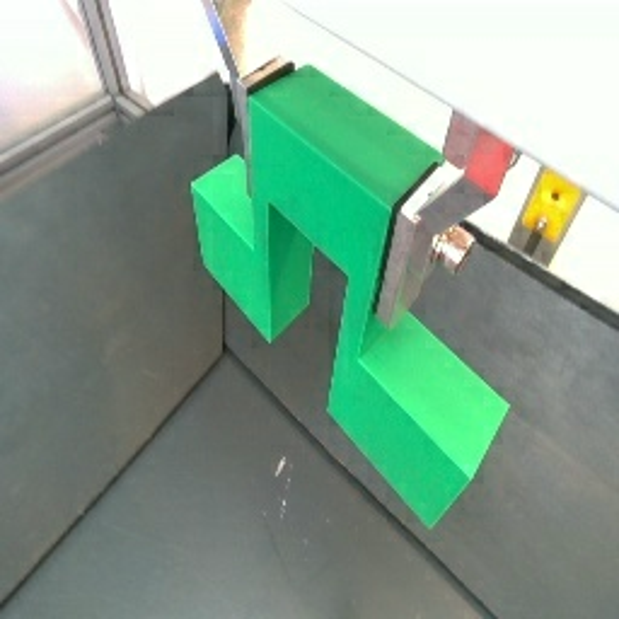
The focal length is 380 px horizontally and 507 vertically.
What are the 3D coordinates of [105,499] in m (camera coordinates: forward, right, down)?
(0.361, -0.190, 0.135)

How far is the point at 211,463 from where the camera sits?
1.255 ft

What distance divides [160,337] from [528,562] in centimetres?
36.9

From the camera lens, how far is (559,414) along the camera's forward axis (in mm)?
297

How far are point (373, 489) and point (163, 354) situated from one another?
236 mm

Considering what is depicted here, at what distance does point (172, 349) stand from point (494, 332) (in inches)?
12.31

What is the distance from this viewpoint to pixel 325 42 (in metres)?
0.43

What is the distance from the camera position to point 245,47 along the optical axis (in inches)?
5.40

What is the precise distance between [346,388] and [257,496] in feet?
0.77

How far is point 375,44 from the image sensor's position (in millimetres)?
79

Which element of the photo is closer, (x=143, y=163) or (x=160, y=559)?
(x=160, y=559)

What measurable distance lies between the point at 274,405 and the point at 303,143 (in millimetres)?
313

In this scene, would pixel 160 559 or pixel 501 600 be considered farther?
pixel 160 559

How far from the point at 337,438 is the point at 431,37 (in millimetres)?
334

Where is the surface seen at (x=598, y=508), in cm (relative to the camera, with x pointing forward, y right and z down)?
(28.5, 22.5, 11.2)

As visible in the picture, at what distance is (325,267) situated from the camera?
1.257ft

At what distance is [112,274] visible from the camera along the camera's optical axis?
0.37 m

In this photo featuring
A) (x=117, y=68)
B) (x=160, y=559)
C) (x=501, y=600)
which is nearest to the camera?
(x=501, y=600)

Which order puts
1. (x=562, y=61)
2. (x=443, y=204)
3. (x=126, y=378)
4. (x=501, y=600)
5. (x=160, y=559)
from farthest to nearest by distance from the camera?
(x=126, y=378) > (x=160, y=559) > (x=501, y=600) > (x=443, y=204) > (x=562, y=61)

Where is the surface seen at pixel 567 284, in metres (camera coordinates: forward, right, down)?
(0.289, 0.204, -0.016)

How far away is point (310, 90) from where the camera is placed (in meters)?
0.14

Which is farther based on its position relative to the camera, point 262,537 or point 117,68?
point 117,68

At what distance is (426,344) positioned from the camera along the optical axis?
0.16 metres
